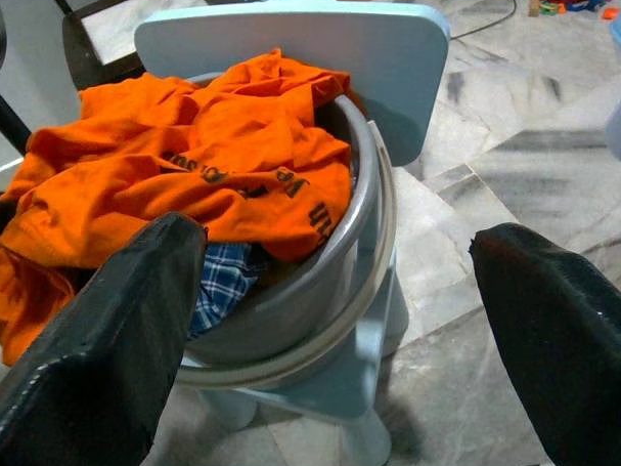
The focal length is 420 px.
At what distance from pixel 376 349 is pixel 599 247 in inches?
25.41

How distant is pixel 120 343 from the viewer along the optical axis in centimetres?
6.0

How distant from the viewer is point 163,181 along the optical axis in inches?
10.89

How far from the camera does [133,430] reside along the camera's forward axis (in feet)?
0.221

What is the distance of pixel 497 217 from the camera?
0.994m

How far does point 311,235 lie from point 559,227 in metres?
0.871

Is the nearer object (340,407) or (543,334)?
(543,334)

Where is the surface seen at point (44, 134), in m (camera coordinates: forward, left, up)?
(0.330, 0.214, 0.079)

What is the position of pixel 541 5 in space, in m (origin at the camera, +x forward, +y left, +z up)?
(1.476, -0.835, 0.821)

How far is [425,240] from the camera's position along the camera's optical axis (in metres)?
0.993

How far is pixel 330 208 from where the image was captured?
31.8cm

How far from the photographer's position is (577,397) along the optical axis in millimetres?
65

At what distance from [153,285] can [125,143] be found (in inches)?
11.64

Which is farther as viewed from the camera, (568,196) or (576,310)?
(568,196)

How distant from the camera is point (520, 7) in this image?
4.898 ft

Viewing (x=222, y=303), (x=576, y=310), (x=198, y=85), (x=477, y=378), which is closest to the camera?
(x=576, y=310)

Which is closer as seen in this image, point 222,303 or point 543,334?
point 543,334

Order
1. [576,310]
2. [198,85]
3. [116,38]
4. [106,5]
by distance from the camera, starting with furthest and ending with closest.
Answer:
[106,5] > [116,38] > [198,85] > [576,310]

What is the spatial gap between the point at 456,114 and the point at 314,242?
1.079 meters

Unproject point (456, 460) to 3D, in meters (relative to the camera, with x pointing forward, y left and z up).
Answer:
(0.735, -0.259, -0.402)

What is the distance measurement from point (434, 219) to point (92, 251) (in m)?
0.882

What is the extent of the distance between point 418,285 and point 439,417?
0.274 metres

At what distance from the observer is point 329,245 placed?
309 millimetres
